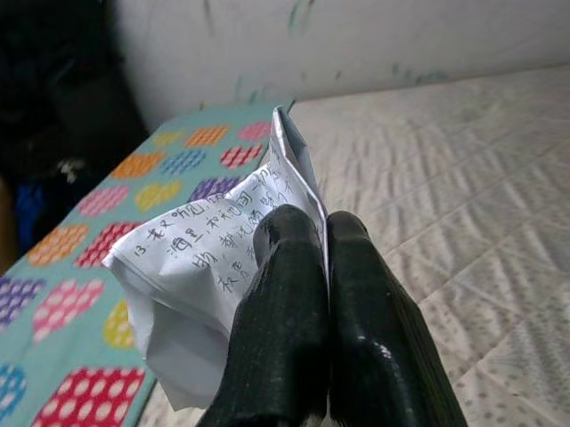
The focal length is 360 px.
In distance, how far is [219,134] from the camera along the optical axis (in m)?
1.16

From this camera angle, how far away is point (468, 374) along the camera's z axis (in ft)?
1.32

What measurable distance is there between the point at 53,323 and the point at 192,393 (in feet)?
2.15

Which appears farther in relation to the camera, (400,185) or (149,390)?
(400,185)

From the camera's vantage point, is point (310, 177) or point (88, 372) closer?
point (310, 177)

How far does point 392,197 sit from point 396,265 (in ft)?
0.62

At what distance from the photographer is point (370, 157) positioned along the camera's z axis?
0.86 meters

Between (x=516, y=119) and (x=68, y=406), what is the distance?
1.04 meters

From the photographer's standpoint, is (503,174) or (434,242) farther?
(503,174)

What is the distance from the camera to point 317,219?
0.347ft

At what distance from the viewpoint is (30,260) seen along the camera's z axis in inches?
31.61

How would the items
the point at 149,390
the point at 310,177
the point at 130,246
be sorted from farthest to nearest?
the point at 149,390
the point at 310,177
the point at 130,246

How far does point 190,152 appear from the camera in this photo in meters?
1.09

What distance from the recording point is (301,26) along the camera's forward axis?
118.3 centimetres

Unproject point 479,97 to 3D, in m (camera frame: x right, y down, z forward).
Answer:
(0.543, -0.314, 1.001)

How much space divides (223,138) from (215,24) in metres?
0.42

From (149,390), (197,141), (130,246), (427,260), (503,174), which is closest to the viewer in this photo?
(130,246)

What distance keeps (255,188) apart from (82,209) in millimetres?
949

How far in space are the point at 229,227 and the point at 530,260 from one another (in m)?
0.54

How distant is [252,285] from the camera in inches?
2.96

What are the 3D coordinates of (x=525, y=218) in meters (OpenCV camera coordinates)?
(0.390, 0.013, 0.583)

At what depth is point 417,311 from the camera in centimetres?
6.8

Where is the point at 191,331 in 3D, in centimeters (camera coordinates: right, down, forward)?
(-2.5, 3.2, 9.6)
